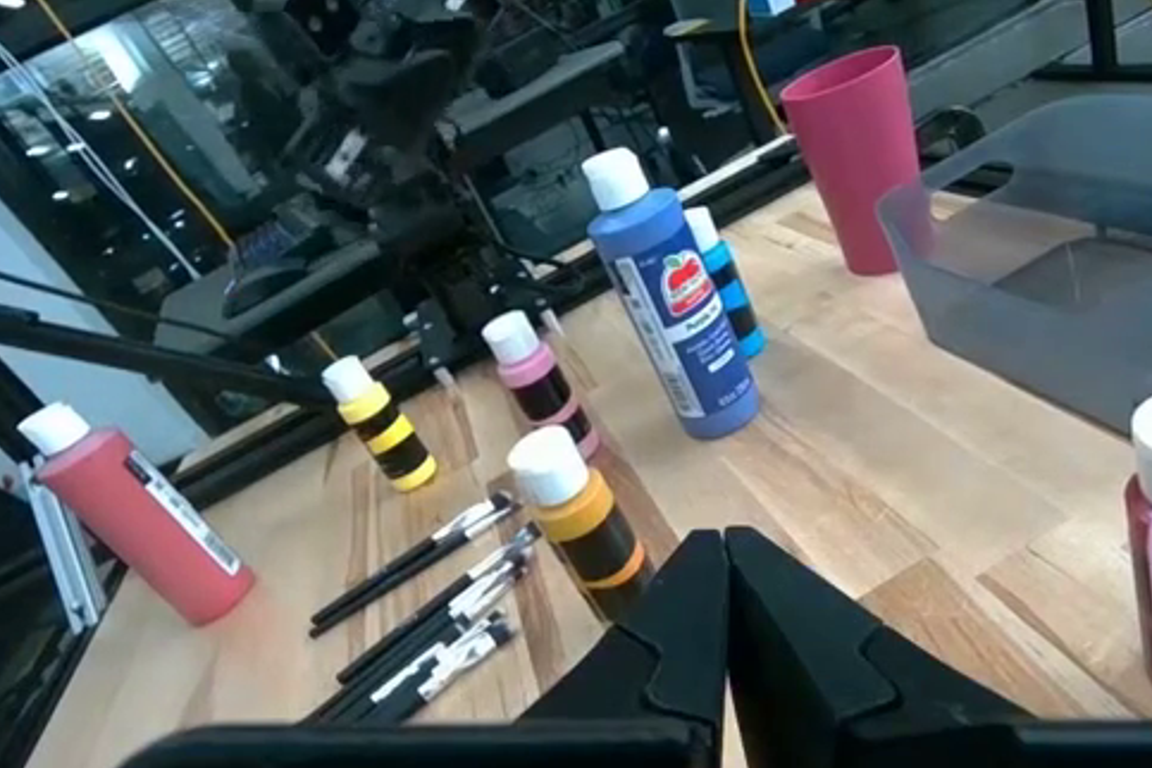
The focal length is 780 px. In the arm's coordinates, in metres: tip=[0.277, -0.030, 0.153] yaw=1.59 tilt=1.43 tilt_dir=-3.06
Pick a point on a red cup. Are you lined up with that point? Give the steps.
Red cup: pixel (847, 98)
Going straight down, the gripper lands: below the image
Gap right in the image ≈ 0.095 m
Gap up in the image ≈ 0.411 m
Image right, in the arm's axes = (cos(yaw), sin(yaw)) = (cos(1.59), sin(1.59)) = (-0.019, 1.000)
Image up, in the arm's axes = (-sin(yaw), cos(yaw)) = (-1.000, -0.019)
Move = gap right × image right + gap up × image up = 0.095 × (-0.019, 1.000) + 0.411 × (-1.000, -0.019) = (-0.413, 0.087) m
New position = tip + move = (0.277, -0.030) + (-0.413, 0.087) = (-0.136, 0.057) m
Length of the move = √((-0.413)² + 0.087²) = 0.422 m
Lined up (within 0.02 m)? 0.422 ≥ 0.02, so no
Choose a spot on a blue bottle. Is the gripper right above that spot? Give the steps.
Blue bottle: pixel (640, 234)
Going straight down, the gripper lands: below the image
Gap right in the image ≈ -0.036 m
Gap up in the image ≈ 0.296 m
Image right, in the arm's axes = (cos(yaw), sin(yaw)) = (cos(1.59), sin(1.59)) = (-0.019, 1.000)
Image up, in the arm's axes = (-sin(yaw), cos(yaw)) = (-1.000, -0.019)
Move = gap right × image right + gap up × image up = -0.036 × (-0.019, 1.000) + 0.296 × (-1.000, -0.019) = (-0.295, -0.042) m
New position = tip + move = (0.277, -0.030) + (-0.295, -0.042) = (-0.018, -0.072) m
Length of the move = √((-0.295)² + (-0.042)²) = 0.298 m
Lined up (within 0.02 m)? 0.298 ≥ 0.02, so no
